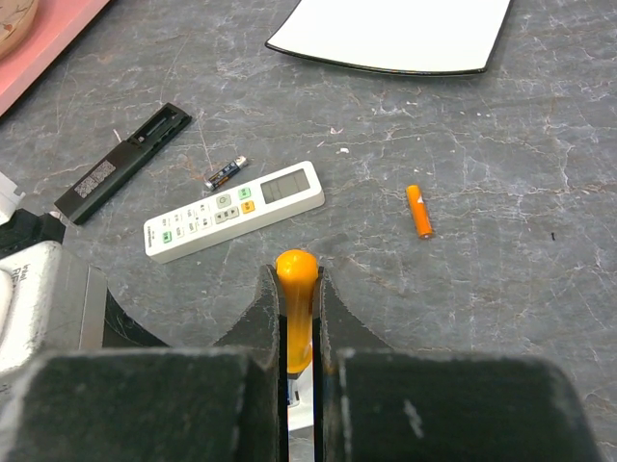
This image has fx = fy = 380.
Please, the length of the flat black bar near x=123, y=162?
It measures roughly 5.8 in.

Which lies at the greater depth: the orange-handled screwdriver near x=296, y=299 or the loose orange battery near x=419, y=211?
The loose orange battery is further away.

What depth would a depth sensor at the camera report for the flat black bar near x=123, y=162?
The depth is 14.1 in.

